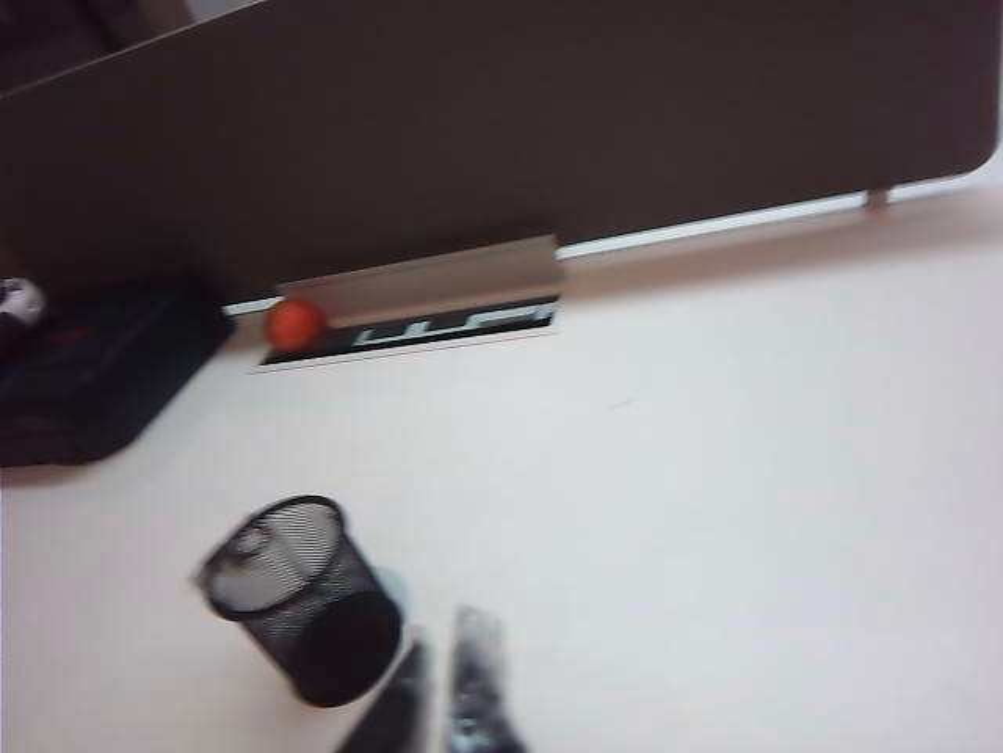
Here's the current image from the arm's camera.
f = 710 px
Please report the distance between the lens and the black basket. Use mm.
=> 398
Test: the orange ball width greater than 160 mm? Return a boolean.
=> False
What is the direct line distance between the table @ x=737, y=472 and the brown divider @ x=519, y=126 in mm?
=> 420
Identify the one closer to the camera: the dark box or the table.
=> table
